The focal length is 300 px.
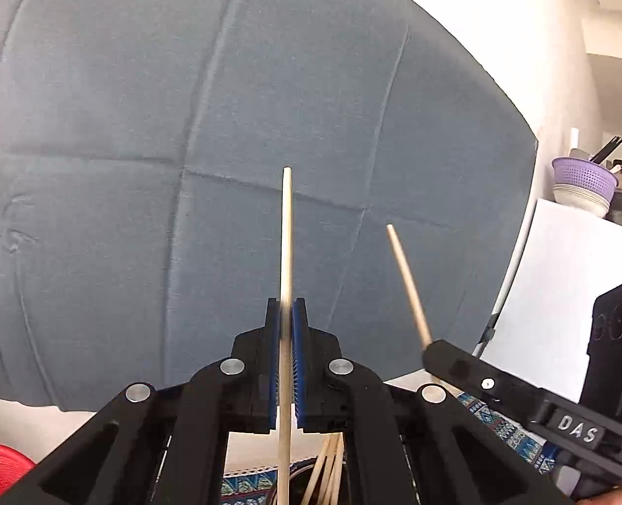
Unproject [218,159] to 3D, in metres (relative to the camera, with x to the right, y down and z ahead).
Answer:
(-0.080, -0.081, 0.246)

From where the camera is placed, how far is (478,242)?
534mm

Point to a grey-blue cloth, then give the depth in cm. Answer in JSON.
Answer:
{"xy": [186, 135], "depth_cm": 22.4}

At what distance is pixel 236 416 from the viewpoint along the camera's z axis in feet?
0.219

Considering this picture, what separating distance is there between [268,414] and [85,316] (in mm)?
260

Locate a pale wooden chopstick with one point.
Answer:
(287,233)

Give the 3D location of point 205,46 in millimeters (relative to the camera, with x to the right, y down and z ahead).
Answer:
(-87, -177, 204)

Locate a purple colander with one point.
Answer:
(583, 179)

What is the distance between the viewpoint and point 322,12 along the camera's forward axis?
23.9 cm

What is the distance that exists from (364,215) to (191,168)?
0.202 m

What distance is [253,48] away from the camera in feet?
0.736

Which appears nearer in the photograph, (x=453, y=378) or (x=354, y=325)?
(x=453, y=378)

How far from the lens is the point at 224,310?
30.0 centimetres

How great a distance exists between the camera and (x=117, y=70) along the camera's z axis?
17.4cm

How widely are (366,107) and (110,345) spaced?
0.376m

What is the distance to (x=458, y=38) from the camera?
34.6cm

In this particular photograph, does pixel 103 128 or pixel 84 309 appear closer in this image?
pixel 103 128

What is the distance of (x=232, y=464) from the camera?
296 millimetres

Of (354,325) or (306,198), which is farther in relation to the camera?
(354,325)

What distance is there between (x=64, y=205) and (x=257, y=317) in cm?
22.8
